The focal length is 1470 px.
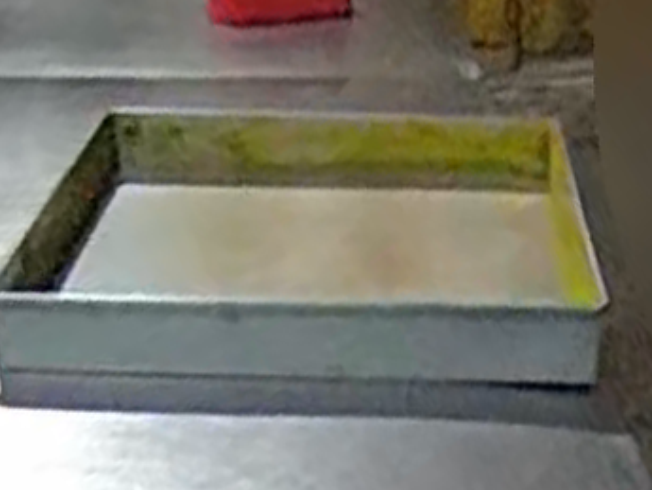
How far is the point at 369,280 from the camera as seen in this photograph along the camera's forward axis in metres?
1.33

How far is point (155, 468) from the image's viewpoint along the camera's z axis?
3.136ft

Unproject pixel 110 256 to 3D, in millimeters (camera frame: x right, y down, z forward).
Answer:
(-193, 10, 1313)

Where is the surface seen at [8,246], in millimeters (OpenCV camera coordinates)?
(-276, 2, 1272)

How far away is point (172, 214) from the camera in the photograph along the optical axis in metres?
1.38

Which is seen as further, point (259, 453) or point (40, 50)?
point (40, 50)

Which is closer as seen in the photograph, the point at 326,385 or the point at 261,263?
the point at 326,385

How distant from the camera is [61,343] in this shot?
3.420 ft

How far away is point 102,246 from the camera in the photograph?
131.4 cm

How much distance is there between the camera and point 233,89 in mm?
1721

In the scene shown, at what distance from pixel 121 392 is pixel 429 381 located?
216mm

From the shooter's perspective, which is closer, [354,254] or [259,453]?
[259,453]

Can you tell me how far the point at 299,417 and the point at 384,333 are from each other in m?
0.09

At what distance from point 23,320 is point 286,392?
19.7 cm

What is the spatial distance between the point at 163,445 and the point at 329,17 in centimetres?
126.0

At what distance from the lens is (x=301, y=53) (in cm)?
195.8

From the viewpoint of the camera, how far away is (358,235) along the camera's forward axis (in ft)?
4.46

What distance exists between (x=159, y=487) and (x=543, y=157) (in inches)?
26.44

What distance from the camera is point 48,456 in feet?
3.19

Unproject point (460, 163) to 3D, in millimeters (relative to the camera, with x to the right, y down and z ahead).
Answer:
(132, -80, 1453)

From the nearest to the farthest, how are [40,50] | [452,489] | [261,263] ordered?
[452,489] → [261,263] → [40,50]

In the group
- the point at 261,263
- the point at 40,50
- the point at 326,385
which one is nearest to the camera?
the point at 326,385

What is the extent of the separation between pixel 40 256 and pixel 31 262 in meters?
0.01
